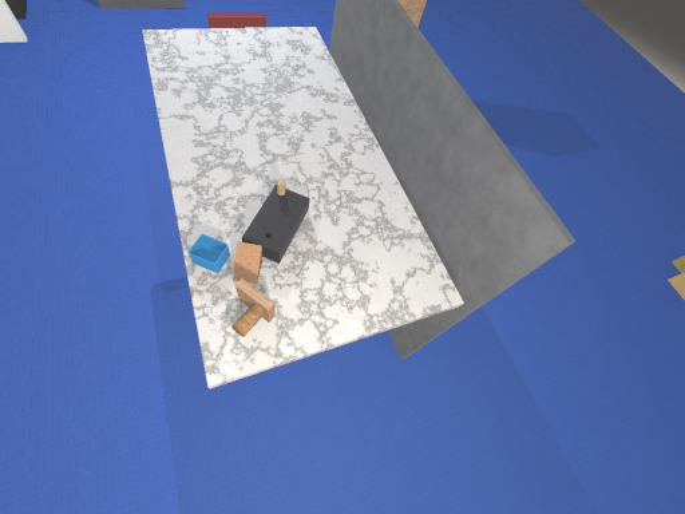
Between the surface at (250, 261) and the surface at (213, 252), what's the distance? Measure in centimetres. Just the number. 11.6
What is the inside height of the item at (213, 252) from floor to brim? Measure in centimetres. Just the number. 4.7
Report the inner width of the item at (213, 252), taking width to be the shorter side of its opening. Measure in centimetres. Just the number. 5.9
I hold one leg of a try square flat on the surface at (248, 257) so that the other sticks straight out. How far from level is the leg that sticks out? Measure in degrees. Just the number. 42
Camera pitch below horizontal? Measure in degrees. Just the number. 59
